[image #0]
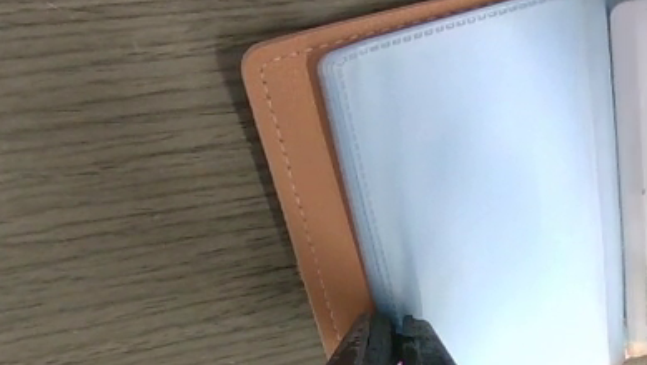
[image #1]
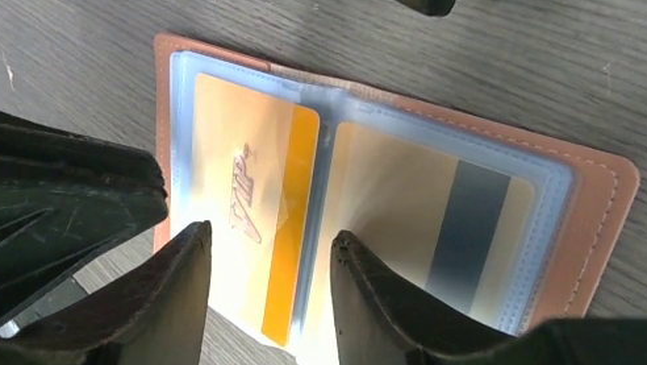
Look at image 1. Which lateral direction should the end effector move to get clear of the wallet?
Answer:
Left
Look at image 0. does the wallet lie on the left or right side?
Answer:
Right
